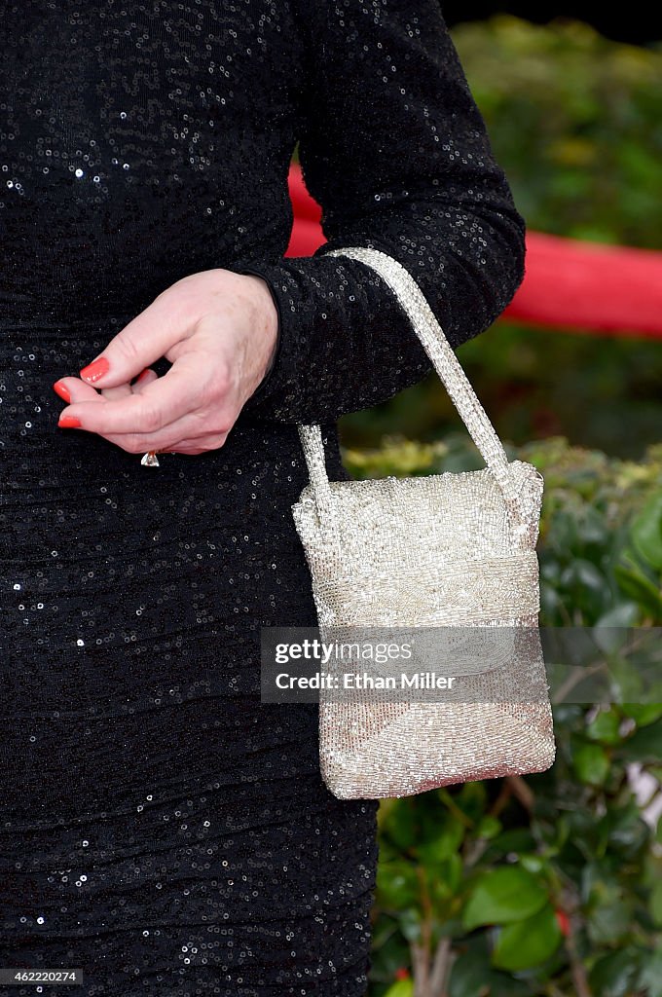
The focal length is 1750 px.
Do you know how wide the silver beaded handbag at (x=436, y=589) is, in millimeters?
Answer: Roughly 121 mm.
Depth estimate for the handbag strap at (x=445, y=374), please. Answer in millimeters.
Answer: 955 mm or so.
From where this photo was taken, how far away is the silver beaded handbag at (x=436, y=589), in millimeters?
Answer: It's roughly 953 mm from the lens.
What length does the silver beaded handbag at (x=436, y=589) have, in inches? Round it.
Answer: 11 in, roughly.
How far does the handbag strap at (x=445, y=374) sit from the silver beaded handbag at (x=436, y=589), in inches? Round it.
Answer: Around 5 in, point to point.
